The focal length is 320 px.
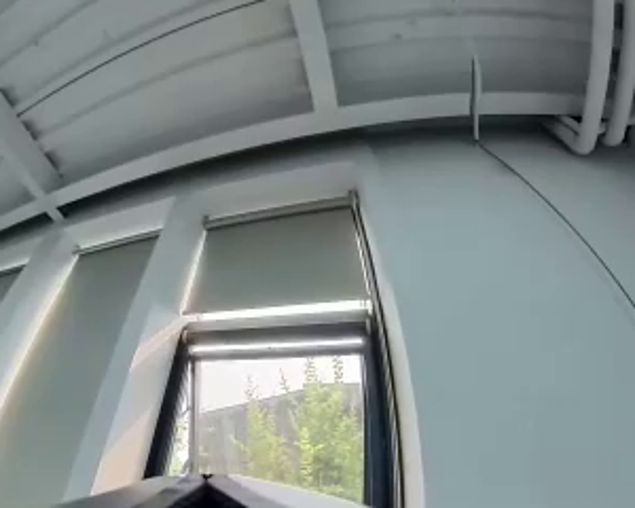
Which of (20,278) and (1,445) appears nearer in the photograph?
(1,445)

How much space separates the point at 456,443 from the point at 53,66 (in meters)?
2.243

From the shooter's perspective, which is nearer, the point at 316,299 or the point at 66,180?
the point at 316,299

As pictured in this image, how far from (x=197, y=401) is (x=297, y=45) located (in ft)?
5.339

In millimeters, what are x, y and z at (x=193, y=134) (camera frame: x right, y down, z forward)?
(-618, -660, 1614)

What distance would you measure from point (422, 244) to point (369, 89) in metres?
0.900

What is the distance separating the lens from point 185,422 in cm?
104.3

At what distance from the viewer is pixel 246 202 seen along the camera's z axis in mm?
1563

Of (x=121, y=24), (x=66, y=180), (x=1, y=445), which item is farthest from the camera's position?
(x=66, y=180)

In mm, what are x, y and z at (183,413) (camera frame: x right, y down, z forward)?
(-485, 606, 1039)

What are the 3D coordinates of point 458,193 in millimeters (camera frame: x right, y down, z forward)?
(522, -227, 1241)

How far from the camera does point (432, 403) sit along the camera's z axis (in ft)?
2.213

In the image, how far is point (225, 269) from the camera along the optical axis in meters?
1.361

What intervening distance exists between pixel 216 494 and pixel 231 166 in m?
1.690

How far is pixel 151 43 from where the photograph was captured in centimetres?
130.6

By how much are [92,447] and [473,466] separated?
2.949 ft

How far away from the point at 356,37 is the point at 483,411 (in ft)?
4.956

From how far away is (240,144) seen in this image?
4.928 feet

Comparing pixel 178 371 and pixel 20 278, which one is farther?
pixel 20 278

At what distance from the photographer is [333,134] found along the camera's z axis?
173.5 cm

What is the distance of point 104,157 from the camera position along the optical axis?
1.618 meters

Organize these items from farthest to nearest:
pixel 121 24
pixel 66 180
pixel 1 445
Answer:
pixel 66 180 → pixel 121 24 → pixel 1 445

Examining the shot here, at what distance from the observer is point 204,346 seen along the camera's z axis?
1.163 m
